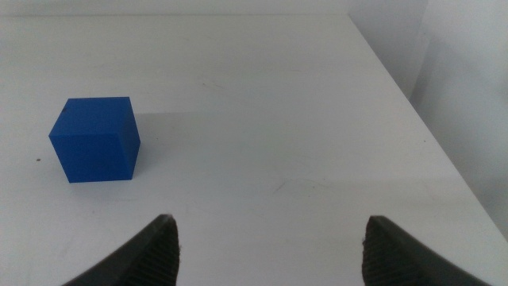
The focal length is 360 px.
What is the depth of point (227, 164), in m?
0.321
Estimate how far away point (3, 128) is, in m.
0.352
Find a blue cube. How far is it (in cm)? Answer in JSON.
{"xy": [96, 139], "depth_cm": 27.4}
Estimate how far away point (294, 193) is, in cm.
29.6
